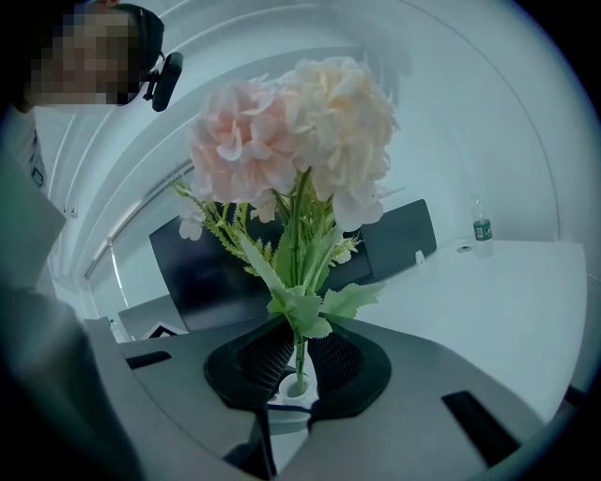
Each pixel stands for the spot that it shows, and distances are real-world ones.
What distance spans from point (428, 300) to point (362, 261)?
0.22m

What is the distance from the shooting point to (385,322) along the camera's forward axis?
0.30 metres

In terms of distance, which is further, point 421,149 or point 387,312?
point 421,149

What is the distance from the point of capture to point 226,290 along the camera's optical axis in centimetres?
33.9

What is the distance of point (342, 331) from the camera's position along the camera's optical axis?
0.07 m

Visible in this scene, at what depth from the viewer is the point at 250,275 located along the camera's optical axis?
1.109 ft

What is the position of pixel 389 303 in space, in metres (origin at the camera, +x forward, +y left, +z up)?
(0.363, -0.262, -0.195)

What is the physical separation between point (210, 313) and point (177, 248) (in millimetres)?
207

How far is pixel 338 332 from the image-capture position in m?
0.07

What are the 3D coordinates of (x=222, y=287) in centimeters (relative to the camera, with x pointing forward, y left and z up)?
(33.8, 21.1, -13.1)

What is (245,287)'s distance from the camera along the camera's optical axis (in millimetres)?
341

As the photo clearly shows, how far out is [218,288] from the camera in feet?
1.11

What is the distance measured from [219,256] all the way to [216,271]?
0.04m

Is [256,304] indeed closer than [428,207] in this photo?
Yes

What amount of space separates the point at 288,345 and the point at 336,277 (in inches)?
10.97

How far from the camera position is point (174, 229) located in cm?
32.1

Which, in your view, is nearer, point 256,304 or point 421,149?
point 256,304

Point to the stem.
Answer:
(300, 348)
